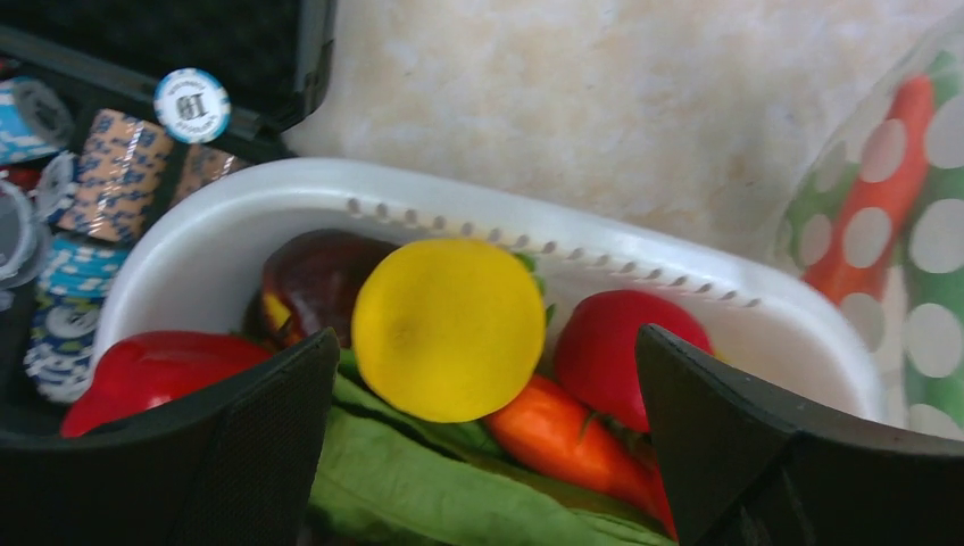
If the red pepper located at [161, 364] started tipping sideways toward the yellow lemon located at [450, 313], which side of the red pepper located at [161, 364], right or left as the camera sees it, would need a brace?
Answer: Right.
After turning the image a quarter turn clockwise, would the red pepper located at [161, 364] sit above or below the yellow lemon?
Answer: Above.
